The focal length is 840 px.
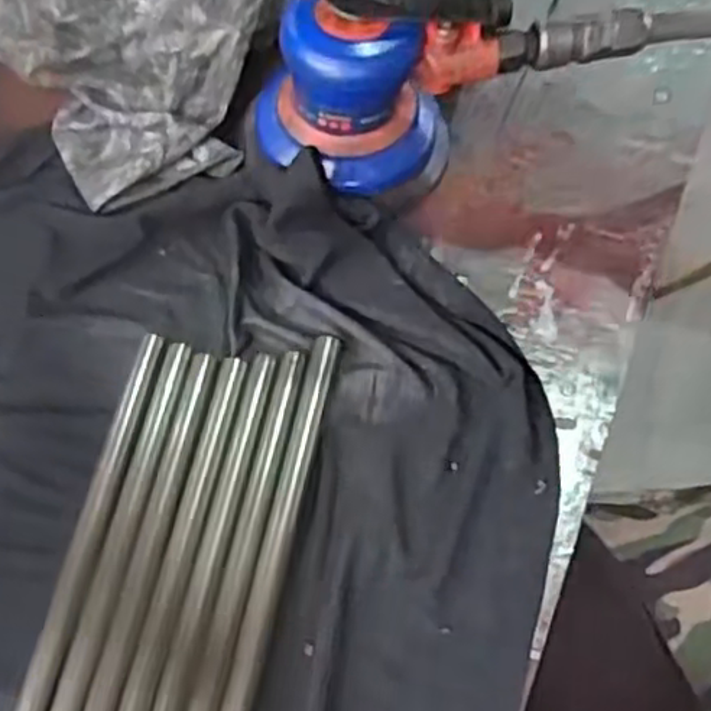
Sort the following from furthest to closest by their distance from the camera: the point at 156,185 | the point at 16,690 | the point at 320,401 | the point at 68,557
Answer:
1. the point at 156,185
2. the point at 320,401
3. the point at 68,557
4. the point at 16,690

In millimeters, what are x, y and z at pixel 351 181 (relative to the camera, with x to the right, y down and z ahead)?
(-4, -90, 473)

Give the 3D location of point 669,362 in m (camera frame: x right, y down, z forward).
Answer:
(0.446, 0.019, 1.298)

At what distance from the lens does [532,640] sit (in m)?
0.364

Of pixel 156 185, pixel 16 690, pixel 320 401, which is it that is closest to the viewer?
pixel 16 690

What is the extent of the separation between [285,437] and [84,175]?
0.195m

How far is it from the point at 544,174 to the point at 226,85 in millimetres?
182

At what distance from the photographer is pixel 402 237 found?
468 mm

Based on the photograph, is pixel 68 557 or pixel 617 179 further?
pixel 617 179

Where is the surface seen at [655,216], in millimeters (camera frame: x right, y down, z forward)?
(155, -69, 487)

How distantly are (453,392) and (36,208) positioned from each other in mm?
251

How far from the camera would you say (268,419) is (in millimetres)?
412

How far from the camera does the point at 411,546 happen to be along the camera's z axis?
38.3 cm

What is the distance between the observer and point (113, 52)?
0.480 m

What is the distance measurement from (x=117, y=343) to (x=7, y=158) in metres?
0.139

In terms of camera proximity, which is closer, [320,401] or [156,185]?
[320,401]

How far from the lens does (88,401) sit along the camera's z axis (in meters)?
0.415

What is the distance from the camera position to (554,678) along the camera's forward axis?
0.455 meters

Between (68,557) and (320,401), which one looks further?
(320,401)

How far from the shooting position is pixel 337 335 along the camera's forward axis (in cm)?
43.6

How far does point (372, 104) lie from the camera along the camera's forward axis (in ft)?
1.491

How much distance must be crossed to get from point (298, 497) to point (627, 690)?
215 mm

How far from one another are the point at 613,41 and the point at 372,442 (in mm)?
229
